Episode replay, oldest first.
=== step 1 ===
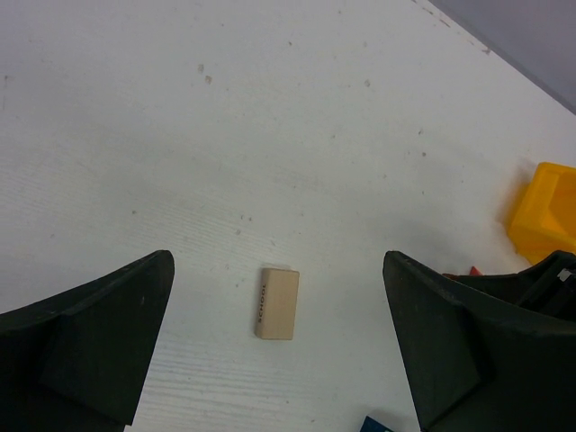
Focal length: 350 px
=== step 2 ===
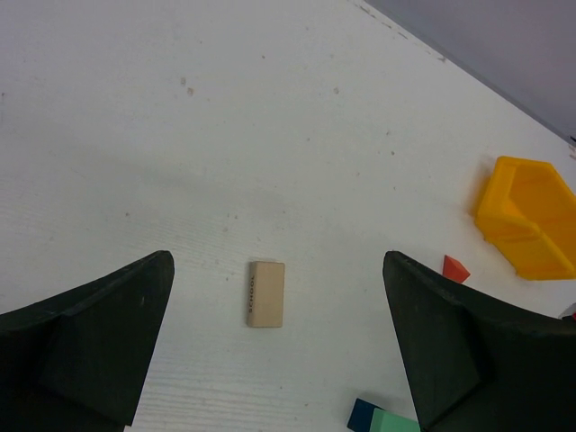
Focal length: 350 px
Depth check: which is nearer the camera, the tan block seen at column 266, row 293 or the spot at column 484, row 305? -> The spot at column 484, row 305.
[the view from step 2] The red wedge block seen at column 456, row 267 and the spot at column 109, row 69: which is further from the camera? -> The red wedge block seen at column 456, row 267.
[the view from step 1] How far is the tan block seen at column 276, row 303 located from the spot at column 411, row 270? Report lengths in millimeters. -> ~196 mm.
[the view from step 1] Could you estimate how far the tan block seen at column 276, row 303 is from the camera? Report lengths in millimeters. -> ~299 mm.
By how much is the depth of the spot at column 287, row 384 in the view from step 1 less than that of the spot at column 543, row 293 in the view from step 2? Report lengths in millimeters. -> 263 mm.
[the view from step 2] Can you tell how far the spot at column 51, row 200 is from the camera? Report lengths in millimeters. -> ~264 mm.
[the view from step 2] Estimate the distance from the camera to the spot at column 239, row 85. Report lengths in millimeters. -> ~363 mm.
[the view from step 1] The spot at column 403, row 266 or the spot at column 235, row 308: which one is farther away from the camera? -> The spot at column 235, row 308.
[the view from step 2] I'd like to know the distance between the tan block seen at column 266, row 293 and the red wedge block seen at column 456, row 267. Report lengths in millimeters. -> ~281 mm.
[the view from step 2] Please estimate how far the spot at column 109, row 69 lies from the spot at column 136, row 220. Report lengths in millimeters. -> ~136 mm.
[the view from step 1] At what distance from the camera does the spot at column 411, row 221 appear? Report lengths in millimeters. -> ~396 mm.
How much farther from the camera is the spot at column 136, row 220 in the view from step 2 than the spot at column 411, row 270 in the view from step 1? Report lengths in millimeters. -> 172 mm.
